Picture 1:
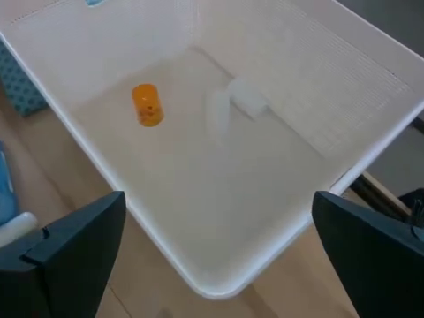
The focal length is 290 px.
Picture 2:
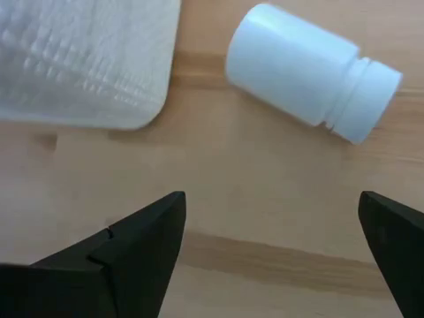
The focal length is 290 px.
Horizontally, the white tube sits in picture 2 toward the right.
